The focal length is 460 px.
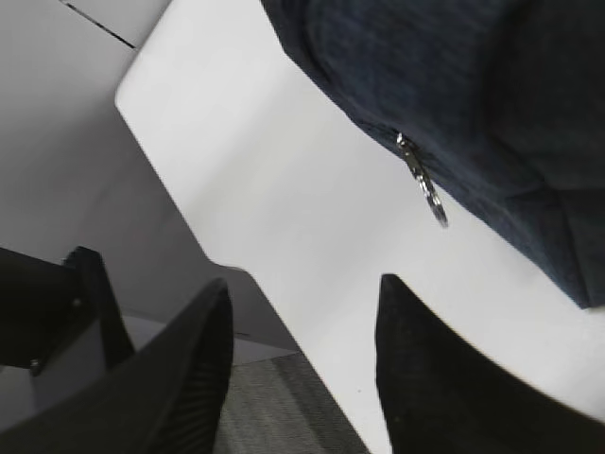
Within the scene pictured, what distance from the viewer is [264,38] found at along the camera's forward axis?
1.550ft

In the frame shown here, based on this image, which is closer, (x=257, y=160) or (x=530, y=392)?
(x=530, y=392)

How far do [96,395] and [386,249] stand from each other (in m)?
0.223

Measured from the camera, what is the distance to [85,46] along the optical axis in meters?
0.572

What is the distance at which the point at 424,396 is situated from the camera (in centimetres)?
7.8

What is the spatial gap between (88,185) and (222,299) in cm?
62.5

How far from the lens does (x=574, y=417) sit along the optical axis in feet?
0.208

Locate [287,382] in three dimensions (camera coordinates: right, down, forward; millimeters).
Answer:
(-48, 492, 1328)

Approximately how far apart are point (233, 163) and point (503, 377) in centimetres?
37.5

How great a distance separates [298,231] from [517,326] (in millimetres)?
165

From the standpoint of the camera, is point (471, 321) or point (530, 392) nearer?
point (530, 392)

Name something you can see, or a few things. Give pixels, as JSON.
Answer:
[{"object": "bag", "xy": [473, 96]}]

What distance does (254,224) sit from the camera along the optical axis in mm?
376

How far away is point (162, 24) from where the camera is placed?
612 mm

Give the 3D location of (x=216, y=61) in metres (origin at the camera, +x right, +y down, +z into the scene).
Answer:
(-0.100, -0.168, 0.526)

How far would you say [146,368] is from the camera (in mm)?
77

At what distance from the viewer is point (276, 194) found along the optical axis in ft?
1.216

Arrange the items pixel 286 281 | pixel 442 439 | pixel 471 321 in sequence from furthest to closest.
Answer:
pixel 286 281 > pixel 471 321 > pixel 442 439
